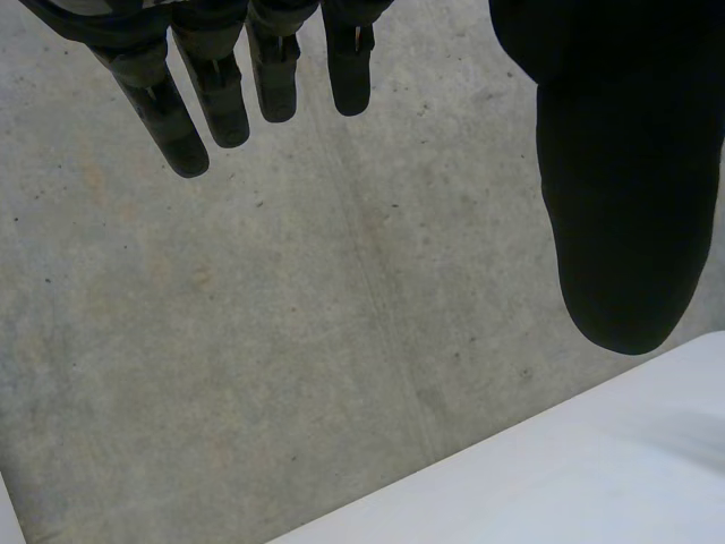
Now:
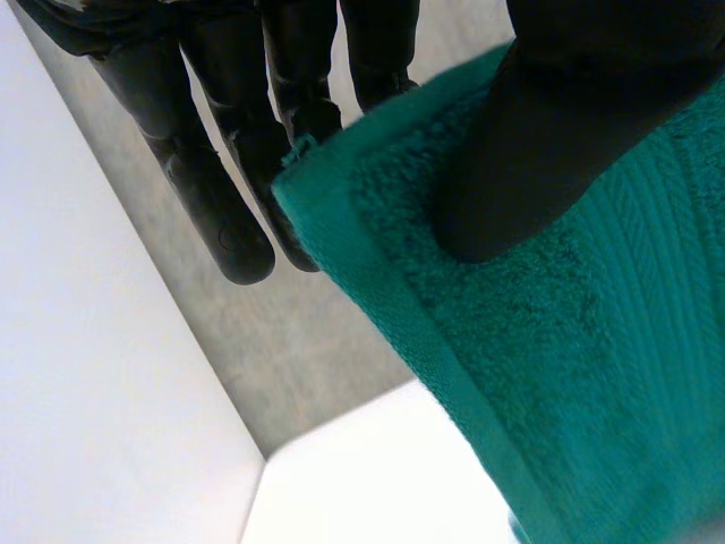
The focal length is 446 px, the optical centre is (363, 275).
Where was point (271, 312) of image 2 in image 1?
[113, 456]
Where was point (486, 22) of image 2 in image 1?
[380, 191]
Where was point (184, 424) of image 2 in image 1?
out of view
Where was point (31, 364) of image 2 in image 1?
out of view
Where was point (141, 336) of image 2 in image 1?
out of view
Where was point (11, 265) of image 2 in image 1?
out of view
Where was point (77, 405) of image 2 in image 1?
out of view
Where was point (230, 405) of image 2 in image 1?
out of view
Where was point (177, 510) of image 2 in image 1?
out of view
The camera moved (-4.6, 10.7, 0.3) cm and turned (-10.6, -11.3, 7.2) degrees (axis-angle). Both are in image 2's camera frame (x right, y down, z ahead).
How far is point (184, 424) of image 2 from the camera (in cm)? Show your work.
Match in image 1: out of view, so can't triangulate
Depth ≈ 55.8 cm
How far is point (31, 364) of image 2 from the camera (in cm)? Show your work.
Match in image 1: out of view, so can't triangulate
Depth ≈ 39.0 cm
